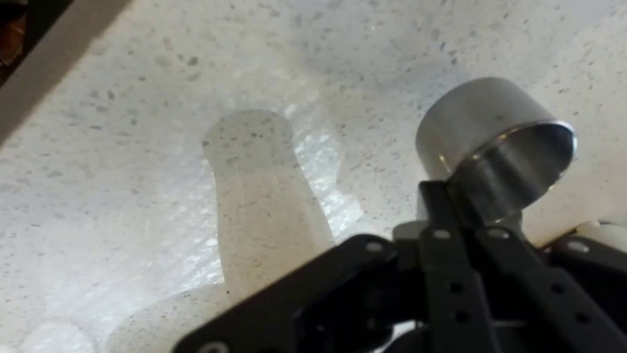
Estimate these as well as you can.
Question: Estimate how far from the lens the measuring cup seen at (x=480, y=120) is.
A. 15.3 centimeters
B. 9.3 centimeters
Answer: A.

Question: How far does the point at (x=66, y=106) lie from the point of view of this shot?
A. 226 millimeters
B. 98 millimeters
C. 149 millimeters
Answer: C.

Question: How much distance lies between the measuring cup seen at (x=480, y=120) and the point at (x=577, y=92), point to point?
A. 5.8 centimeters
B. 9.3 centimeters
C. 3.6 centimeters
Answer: B.

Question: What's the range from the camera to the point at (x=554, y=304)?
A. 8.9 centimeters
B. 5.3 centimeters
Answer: A.

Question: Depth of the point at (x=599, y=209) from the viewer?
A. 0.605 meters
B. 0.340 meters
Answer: B.

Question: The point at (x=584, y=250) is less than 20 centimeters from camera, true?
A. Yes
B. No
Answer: A.

